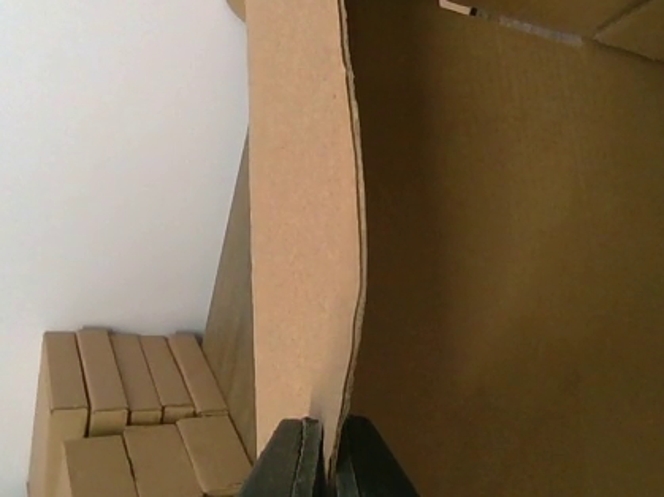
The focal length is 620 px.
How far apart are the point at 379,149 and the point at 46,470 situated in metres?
0.55

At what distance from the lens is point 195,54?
0.60m

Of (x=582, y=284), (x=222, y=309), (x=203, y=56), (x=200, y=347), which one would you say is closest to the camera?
(x=582, y=284)

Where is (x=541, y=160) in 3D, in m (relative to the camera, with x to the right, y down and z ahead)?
(0.058, -0.025, 0.173)

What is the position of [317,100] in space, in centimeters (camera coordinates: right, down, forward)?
(-0.2, -2.3, 9.4)

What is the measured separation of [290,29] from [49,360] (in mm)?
590

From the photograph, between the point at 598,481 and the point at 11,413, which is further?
the point at 11,413

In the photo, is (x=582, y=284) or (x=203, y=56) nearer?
(x=582, y=284)

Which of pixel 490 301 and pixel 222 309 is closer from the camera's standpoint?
pixel 490 301

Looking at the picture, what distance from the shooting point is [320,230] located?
0.09 meters

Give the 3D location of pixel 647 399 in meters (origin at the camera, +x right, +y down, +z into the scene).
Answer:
(0.089, 0.043, 0.177)

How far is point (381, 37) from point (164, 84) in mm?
488

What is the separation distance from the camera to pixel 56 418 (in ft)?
1.80

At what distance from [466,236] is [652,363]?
7.1 centimetres

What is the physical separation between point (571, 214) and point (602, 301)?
2.6 centimetres

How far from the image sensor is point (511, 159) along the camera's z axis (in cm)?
16.9

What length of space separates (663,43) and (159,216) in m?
0.55

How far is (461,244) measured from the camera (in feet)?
0.52

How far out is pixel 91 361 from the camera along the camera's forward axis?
627 mm

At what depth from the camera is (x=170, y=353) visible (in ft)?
2.25

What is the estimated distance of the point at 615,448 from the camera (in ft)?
0.55

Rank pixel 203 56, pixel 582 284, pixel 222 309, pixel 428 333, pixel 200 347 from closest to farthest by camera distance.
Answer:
pixel 428 333 < pixel 582 284 < pixel 203 56 < pixel 222 309 < pixel 200 347

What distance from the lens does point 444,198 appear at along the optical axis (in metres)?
0.16
